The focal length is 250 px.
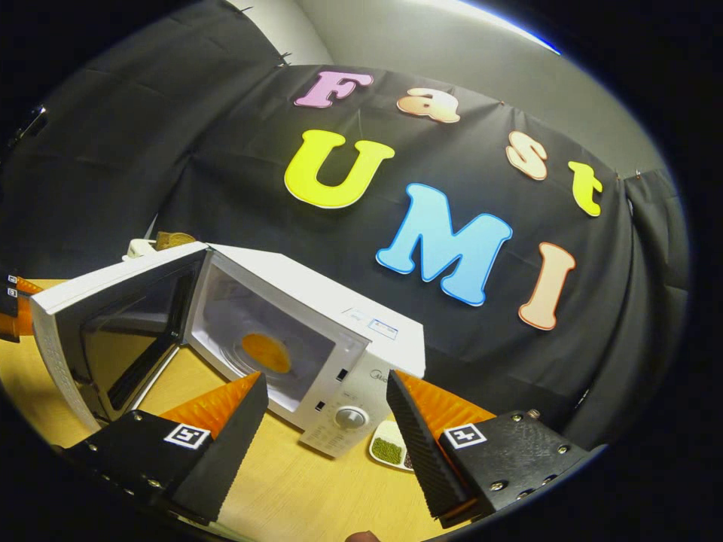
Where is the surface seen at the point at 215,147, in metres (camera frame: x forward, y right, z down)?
(0.775, -0.611, -0.628)

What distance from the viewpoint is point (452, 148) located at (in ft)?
2.166

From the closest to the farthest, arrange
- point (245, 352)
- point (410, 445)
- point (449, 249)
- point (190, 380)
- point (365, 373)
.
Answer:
point (410, 445) → point (365, 373) → point (190, 380) → point (245, 352) → point (449, 249)

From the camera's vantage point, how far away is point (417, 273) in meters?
0.657

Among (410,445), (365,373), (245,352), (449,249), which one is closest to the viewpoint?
(410,445)

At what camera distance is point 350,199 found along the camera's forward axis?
0.690 metres

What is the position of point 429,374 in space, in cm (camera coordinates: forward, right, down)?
(62.0, 20.8, 33.6)

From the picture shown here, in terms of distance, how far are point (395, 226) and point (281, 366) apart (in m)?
0.508

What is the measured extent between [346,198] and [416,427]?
0.693 metres

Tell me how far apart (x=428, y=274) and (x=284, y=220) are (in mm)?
484

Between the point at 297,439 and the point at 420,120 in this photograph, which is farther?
the point at 420,120

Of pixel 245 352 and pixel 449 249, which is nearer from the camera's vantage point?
pixel 245 352

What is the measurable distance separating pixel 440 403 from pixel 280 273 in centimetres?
37.1

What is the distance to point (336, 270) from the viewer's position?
69.5 cm

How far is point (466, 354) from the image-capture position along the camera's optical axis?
0.608 m

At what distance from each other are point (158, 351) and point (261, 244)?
1.708ft

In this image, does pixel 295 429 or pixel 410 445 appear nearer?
pixel 410 445

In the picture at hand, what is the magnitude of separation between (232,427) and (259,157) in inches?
36.99

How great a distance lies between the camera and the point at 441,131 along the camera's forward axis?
668 millimetres

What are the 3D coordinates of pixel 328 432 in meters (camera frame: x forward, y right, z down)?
(0.257, -0.036, 0.251)

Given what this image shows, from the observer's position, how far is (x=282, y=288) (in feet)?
1.060

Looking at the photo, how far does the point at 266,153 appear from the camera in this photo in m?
0.745

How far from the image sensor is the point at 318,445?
265 millimetres
